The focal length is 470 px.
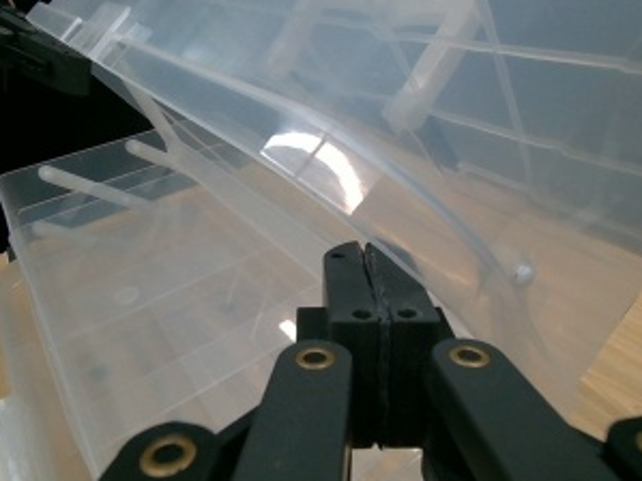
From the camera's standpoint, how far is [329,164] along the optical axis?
0.097m

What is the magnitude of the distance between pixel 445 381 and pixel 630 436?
0.87 inches

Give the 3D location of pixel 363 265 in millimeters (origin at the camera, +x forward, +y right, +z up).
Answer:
(105, 10, -6)

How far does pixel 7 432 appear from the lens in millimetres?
221

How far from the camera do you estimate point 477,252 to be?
96mm

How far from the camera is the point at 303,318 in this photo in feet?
0.291

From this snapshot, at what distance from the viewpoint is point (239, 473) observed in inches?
1.93

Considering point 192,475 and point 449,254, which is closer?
point 192,475

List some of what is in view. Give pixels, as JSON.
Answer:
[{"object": "lid", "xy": [471, 86]}]

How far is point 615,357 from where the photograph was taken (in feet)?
1.175

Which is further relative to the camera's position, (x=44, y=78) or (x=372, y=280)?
(x=44, y=78)

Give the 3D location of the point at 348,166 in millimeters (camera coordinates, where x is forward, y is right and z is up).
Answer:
(96, 6, 15)

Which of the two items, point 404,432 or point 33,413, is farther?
point 33,413

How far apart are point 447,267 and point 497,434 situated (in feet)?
0.149

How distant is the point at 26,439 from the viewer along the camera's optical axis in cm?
21.9

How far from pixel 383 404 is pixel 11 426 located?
8.84 inches

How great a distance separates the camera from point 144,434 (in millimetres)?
56
